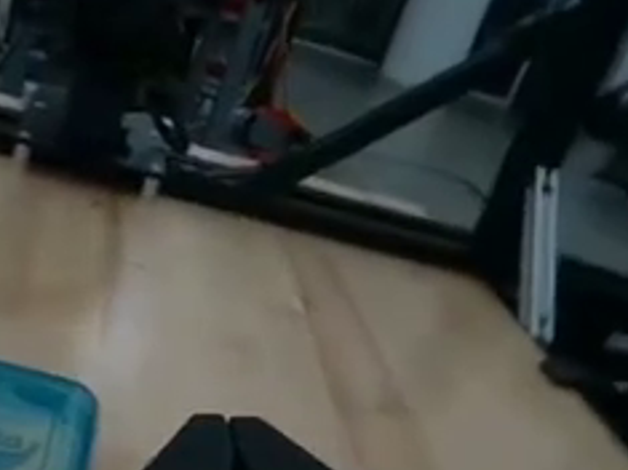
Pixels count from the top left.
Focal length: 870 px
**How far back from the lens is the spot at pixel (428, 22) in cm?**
Approx. 568.8cm

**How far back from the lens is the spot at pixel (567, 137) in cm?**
Approx. 78.0cm

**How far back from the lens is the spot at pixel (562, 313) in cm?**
Approx. 83.0cm

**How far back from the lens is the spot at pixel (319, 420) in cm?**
Approx. 47.0cm

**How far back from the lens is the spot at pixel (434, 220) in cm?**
Approx. 85.2cm

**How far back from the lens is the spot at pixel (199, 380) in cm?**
Approx. 46.4cm

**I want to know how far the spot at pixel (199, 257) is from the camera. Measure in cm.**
Approx. 62.8cm

